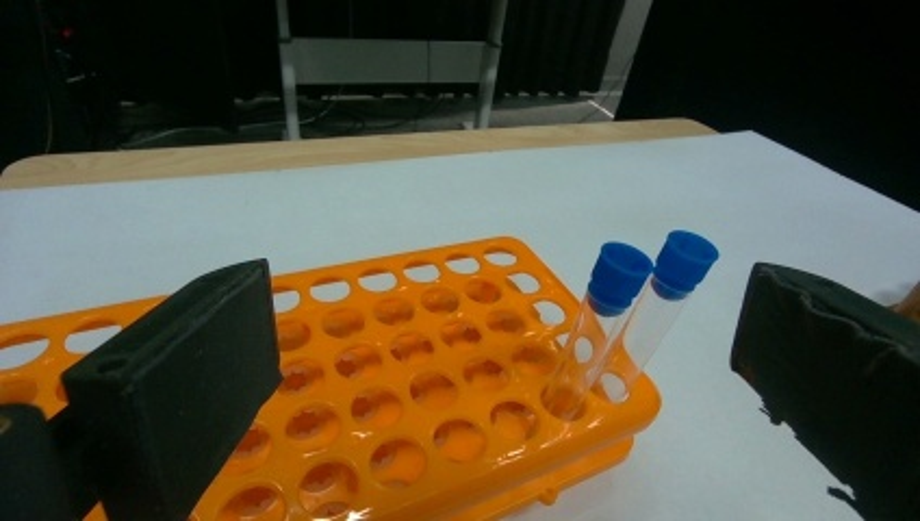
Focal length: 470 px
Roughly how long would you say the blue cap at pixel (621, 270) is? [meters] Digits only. 0.022
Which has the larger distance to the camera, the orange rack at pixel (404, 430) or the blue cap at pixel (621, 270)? orange rack
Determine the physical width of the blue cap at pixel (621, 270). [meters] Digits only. 0.014
